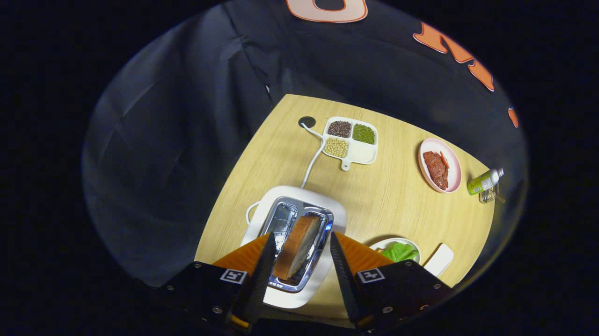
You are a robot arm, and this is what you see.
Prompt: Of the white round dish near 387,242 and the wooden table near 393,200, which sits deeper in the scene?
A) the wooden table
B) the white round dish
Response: A

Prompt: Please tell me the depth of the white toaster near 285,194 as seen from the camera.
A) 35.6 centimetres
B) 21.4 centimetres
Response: B

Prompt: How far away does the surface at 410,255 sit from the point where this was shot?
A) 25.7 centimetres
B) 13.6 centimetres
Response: A

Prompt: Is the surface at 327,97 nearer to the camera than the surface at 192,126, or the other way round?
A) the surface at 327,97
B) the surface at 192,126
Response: B

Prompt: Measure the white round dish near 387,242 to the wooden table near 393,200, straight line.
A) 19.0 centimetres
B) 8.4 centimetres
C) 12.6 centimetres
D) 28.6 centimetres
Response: C

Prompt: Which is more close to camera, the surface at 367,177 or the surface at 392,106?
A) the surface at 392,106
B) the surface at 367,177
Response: B

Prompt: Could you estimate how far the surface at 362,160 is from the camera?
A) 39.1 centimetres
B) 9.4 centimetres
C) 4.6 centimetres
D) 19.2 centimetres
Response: A

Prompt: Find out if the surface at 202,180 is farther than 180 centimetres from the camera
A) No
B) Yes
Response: A

